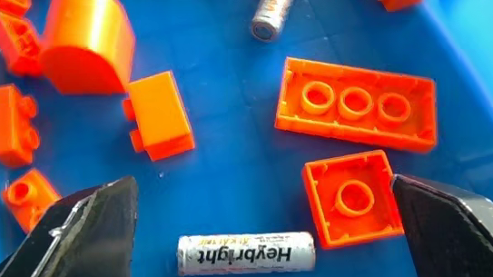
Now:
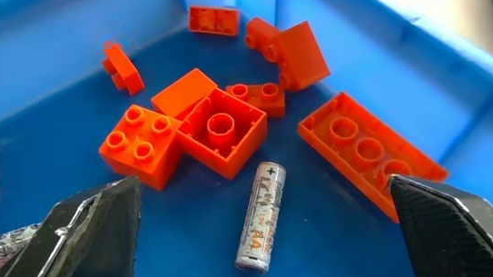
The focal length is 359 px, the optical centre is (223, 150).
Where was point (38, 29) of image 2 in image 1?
out of view
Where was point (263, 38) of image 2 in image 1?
out of view
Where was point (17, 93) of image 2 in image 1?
out of view
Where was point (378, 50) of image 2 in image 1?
out of view
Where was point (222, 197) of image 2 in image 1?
out of view
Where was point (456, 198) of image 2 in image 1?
on the gripper
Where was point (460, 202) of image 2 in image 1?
on the gripper
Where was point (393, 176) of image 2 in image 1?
on the gripper
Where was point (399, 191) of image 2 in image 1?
on the gripper
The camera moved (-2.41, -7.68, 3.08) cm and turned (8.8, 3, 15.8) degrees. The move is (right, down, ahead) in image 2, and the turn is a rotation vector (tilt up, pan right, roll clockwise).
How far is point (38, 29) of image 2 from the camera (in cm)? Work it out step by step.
Match in image 1: out of view, so can't triangulate
Depth by eye ≈ 18.0 cm
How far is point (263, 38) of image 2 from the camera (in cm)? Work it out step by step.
Match in image 1: out of view, so can't triangulate
Depth by eye ≈ 19.7 cm
